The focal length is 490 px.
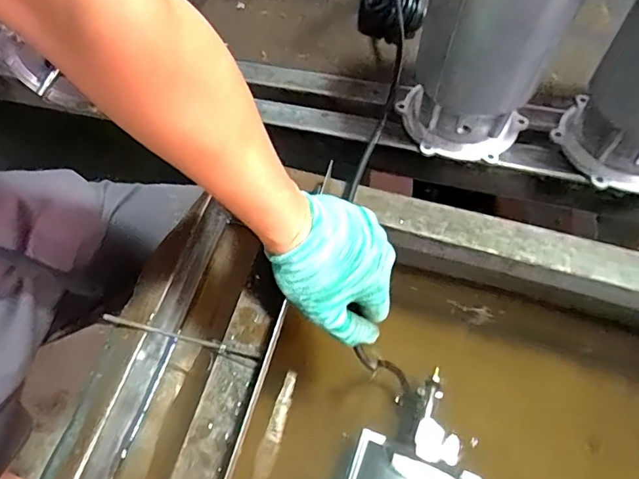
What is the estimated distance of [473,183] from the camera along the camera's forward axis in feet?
1.891

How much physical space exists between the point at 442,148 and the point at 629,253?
200mm

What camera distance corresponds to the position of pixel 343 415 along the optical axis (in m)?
0.580

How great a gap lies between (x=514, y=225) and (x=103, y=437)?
42.7 cm

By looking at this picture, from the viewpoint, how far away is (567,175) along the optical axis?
20.96 inches

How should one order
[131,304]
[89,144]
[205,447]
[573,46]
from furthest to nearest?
[89,144]
[573,46]
[131,304]
[205,447]

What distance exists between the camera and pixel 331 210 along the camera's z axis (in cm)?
42.4

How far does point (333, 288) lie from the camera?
0.397 metres

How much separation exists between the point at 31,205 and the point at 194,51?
33.8cm

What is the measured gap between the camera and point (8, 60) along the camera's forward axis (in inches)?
21.08

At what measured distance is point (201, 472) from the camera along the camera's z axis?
39.7cm

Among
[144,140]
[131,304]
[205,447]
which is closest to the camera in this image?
[144,140]

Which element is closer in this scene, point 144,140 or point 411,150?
point 144,140

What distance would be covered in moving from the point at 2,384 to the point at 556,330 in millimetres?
621

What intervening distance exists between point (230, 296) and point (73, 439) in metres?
0.236

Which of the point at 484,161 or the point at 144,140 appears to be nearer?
the point at 144,140

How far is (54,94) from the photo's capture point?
0.577m

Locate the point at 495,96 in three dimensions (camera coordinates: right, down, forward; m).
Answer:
(0.159, -0.132, 0.453)

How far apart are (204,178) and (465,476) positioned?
0.396m

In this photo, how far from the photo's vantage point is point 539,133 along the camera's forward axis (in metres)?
0.561

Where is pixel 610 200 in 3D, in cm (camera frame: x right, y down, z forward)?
(30.6, -4.4, 54.8)

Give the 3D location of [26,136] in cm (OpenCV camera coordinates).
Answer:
(-74.3, -26.0, 115.8)

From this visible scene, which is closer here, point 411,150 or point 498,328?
point 411,150
